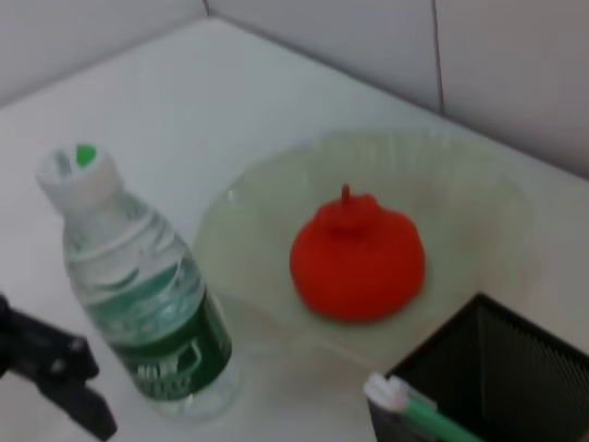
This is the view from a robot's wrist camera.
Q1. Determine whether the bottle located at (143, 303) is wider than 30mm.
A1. Yes

